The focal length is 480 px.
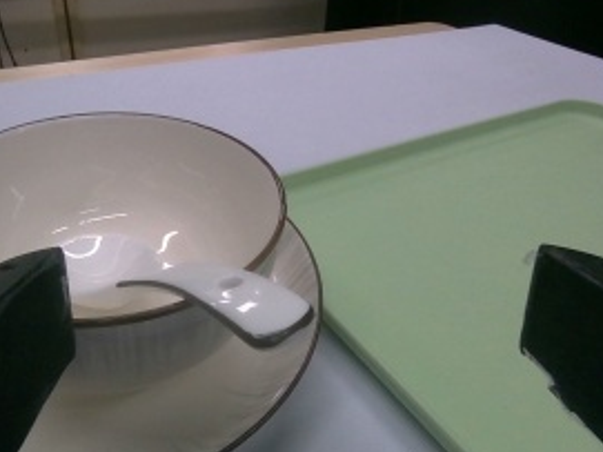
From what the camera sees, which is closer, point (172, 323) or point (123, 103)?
point (172, 323)

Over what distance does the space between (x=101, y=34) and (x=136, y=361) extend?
1515 millimetres

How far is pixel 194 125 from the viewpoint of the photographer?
0.628ft

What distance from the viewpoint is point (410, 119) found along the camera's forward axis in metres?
0.41

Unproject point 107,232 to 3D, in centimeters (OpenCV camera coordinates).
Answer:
(-8.2, 0.3, 19.6)

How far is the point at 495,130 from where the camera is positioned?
0.40 m

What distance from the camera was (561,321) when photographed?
86mm

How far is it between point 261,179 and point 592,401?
4.72 inches

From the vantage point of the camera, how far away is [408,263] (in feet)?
0.84

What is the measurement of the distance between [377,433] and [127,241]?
0.12 metres

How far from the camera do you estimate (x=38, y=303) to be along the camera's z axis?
0.08 meters

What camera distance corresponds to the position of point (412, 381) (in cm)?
19.4

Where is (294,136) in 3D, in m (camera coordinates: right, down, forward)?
(-0.006, -0.065, 0.359)

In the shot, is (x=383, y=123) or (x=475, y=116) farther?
(x=475, y=116)

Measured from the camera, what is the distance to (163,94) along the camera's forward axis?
1.285ft

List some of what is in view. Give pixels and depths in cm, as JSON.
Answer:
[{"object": "spoon handle", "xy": [245, 301], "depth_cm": 10.9}]

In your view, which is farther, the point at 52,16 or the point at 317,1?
the point at 317,1

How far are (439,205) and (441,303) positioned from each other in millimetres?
87
